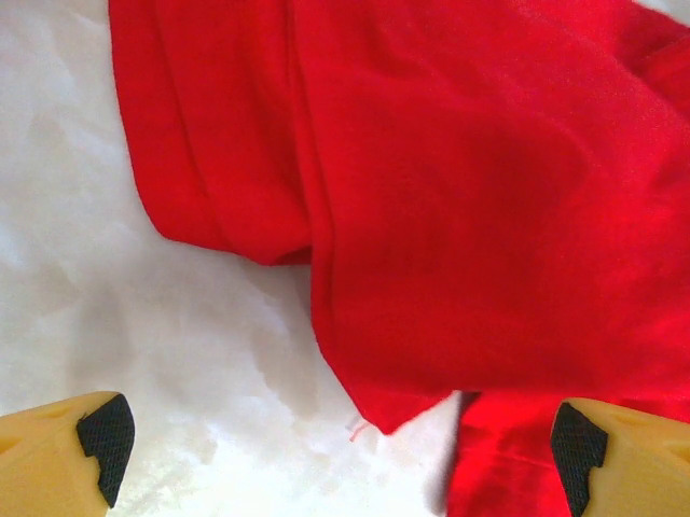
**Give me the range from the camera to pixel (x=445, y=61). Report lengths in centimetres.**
11.9cm

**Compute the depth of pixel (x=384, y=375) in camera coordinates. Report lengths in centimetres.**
11.1cm

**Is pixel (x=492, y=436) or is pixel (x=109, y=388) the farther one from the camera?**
pixel (x=492, y=436)

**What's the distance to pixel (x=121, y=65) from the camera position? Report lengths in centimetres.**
10.9cm

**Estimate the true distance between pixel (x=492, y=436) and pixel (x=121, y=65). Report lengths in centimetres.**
15.1cm

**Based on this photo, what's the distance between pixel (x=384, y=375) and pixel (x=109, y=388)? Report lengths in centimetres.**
7.0cm

